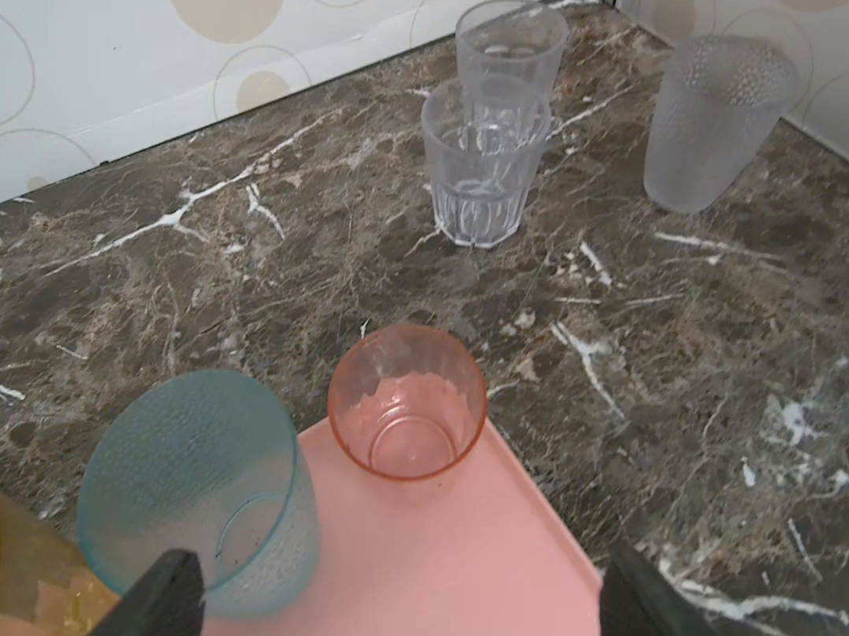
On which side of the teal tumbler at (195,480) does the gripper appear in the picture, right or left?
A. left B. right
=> B
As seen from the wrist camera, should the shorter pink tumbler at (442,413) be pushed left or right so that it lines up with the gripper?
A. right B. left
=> B
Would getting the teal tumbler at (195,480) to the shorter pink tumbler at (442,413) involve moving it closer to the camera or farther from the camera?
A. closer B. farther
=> B
